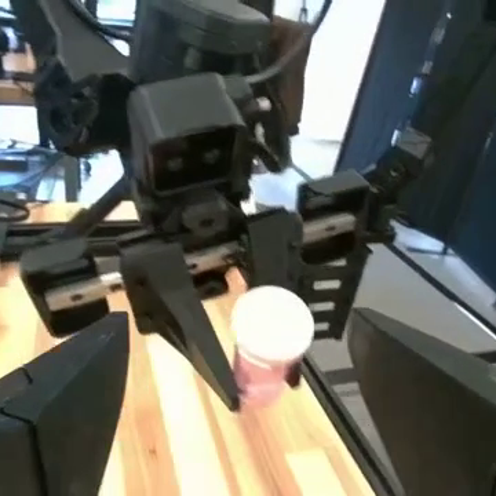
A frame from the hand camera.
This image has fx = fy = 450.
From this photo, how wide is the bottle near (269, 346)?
0.024 m
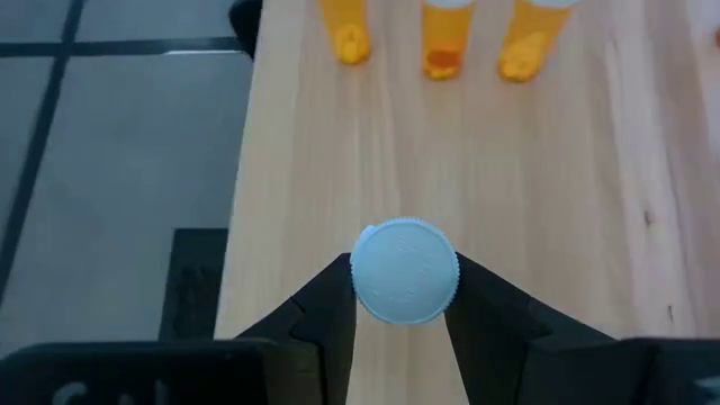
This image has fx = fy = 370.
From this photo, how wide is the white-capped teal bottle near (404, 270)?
0.026 m
